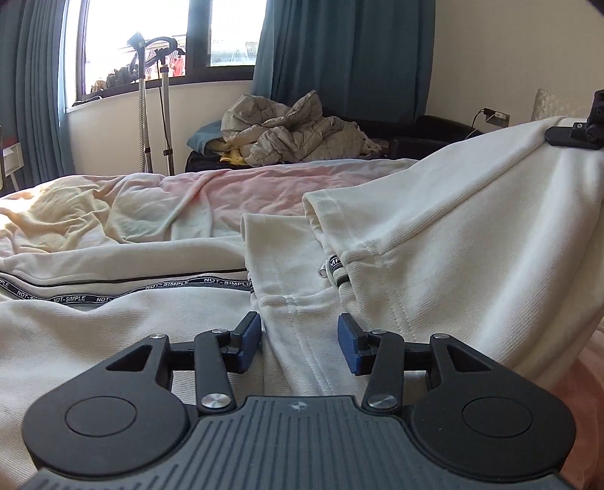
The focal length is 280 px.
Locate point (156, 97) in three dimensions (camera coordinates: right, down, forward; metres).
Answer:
(-0.808, -0.872, 1.279)

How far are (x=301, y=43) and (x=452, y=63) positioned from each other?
101.9cm

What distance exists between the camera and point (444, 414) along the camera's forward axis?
0.172 feet

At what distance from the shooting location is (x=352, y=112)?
163.7 cm

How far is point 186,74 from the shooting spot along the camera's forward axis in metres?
1.368

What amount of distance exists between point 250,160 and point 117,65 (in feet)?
4.280

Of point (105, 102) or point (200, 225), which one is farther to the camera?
point (105, 102)

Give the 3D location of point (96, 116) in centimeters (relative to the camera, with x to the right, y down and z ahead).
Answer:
(-118.1, -79.3, 119.6)

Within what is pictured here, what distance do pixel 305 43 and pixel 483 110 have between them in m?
1.091

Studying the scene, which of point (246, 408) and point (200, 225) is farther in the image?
point (200, 225)

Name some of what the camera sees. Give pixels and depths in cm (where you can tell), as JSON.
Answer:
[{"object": "dark sofa", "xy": [434, 128], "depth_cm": 159.5}, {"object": "grey quilted jacket", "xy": [290, 128], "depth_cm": 119.5}, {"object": "steamer stand", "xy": [166, 105], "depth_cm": 104.9}, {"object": "white zip jacket", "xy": [453, 245]}]

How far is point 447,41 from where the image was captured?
1333mm

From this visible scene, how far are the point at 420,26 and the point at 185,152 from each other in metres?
1.832

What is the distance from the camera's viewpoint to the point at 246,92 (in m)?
1.459

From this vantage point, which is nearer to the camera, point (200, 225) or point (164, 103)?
point (200, 225)

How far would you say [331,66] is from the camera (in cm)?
143.7

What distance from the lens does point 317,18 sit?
4.064 feet

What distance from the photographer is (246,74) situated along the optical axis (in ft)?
4.783
